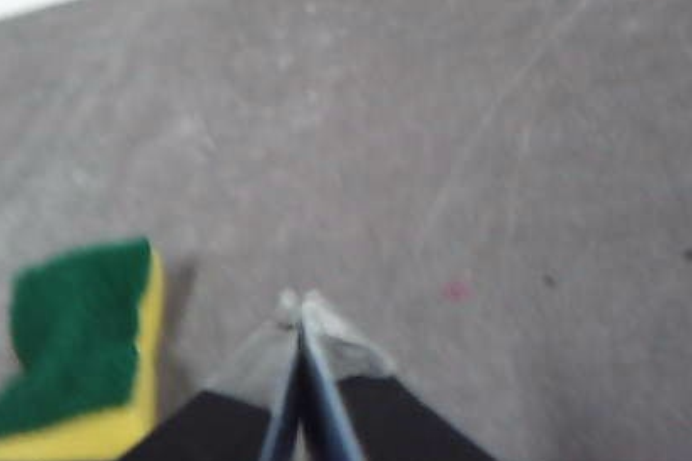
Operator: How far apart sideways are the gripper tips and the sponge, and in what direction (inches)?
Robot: Left by 3.1 inches
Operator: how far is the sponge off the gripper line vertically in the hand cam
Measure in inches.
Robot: Down by 4.2 inches
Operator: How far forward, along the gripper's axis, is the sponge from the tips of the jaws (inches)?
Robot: 4.3 inches
